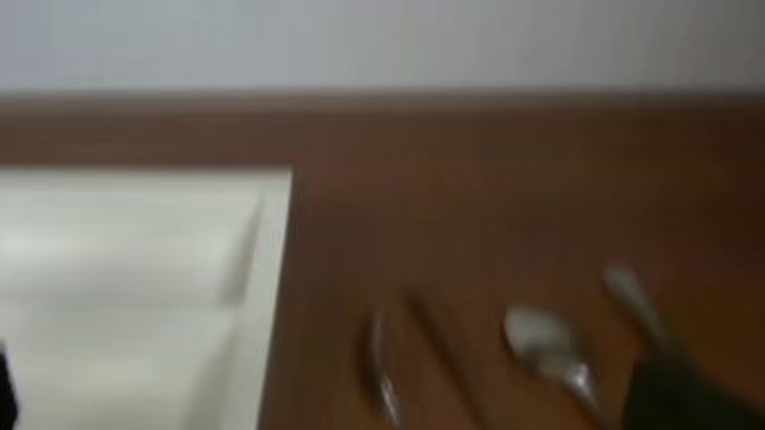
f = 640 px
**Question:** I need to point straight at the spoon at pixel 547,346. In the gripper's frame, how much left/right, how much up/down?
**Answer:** 0.142 m to the right, 0.200 m down

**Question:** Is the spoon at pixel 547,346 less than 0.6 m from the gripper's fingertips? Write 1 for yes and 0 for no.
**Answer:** 1

